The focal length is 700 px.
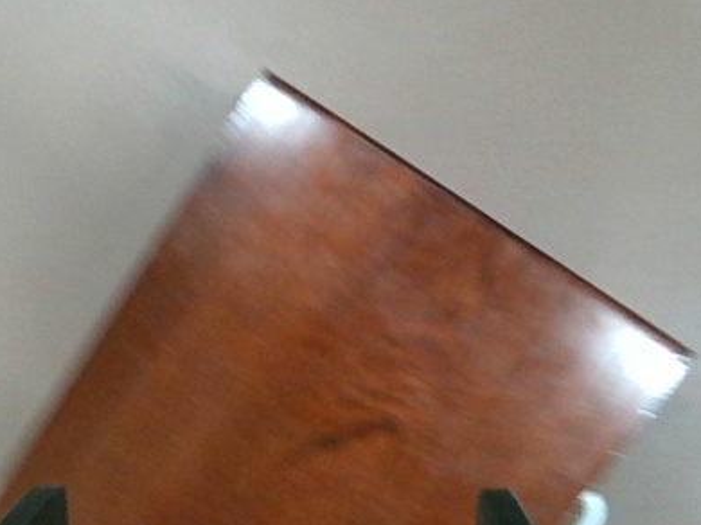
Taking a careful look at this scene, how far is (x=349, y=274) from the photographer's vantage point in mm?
361

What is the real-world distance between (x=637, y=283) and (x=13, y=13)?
22.36 inches

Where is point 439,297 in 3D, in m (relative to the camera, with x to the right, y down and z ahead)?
(0.045, 0.018, 0.358)

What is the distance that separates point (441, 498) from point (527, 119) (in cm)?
32.1

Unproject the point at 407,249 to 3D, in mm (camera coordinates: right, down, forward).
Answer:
(28, -7, 359)

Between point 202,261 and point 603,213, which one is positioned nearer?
point 202,261

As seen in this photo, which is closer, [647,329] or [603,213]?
[647,329]

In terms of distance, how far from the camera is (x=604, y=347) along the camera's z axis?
13.94 inches

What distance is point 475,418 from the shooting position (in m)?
0.36

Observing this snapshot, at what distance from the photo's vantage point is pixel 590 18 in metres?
0.55

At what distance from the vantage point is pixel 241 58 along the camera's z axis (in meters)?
0.57

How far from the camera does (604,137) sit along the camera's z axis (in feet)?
1.82

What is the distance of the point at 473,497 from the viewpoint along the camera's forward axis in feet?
1.18

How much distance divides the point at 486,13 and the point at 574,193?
0.16m

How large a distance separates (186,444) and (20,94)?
38.4 centimetres

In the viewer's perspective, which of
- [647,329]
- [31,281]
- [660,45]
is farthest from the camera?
[31,281]

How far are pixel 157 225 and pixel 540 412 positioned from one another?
0.36m

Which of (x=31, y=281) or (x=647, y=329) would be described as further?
(x=31, y=281)

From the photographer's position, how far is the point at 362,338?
0.36m

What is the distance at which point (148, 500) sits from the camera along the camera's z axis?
1.213ft

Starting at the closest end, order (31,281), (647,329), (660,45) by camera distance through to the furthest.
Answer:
(647,329) < (660,45) < (31,281)

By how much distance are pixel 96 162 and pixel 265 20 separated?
0.613ft

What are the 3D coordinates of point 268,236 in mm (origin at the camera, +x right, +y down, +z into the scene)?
(-43, -14, 364)
